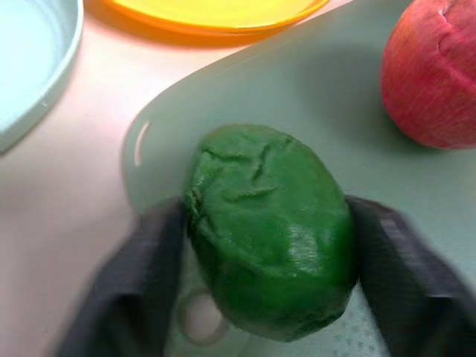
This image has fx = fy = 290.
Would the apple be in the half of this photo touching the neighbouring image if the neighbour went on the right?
yes
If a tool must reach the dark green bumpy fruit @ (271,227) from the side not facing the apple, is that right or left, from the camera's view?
left
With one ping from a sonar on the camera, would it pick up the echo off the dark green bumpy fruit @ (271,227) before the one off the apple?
yes
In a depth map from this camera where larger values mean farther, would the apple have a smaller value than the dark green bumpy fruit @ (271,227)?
no
